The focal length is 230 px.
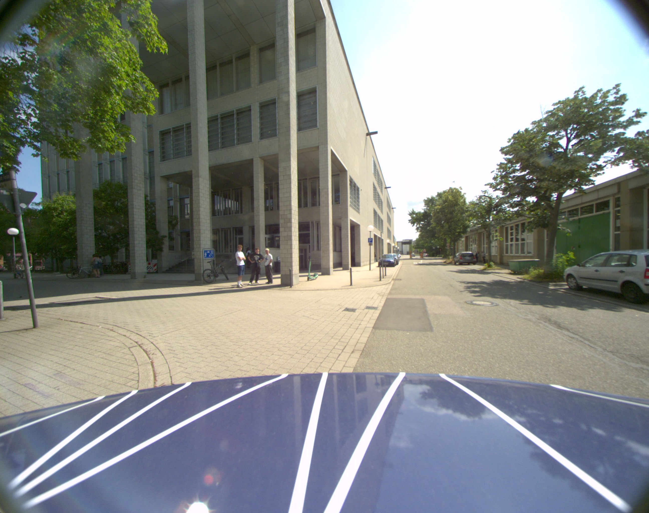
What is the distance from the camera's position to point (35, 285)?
44.3 ft

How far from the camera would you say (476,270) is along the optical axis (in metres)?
19.4

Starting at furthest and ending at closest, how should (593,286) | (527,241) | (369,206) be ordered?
(369,206)
(527,241)
(593,286)

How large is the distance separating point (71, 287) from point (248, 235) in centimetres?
1389

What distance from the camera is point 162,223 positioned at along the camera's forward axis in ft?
69.1

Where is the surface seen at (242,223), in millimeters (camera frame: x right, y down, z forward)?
(-8955, -3868, 24474)

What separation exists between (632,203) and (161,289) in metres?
21.8

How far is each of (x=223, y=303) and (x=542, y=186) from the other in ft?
42.9

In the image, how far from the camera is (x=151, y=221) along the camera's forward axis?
21396 mm

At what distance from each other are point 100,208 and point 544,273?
3046 cm

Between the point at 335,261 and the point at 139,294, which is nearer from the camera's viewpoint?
the point at 139,294

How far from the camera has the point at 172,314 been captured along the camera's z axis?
615 cm

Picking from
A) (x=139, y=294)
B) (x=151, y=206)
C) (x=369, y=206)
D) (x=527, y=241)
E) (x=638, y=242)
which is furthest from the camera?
(x=369, y=206)

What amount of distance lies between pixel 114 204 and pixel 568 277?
30.1m

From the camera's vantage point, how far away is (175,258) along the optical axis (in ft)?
73.1

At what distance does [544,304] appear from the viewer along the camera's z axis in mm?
6876

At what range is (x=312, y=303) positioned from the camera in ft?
25.5

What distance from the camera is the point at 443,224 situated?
30500 millimetres

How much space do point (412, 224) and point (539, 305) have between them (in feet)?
217

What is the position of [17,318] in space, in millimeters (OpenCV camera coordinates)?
(-7586, 1468, 5603)

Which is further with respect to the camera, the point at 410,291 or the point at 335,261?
the point at 335,261

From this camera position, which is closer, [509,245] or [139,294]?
[139,294]

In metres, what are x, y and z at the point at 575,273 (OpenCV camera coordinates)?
(9.12, 0.51, 8.32)
